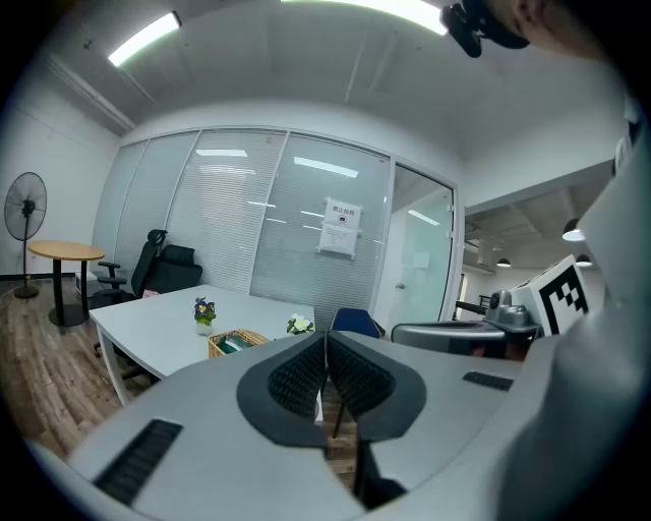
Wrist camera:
what depth is the spot at (246,134) at
1.26 m
0.6 m — is the spot at (246,271) closer than that to the camera? Return a boolean.
False
What distance is the box @ (236,341) from the camera at?
0.45 m
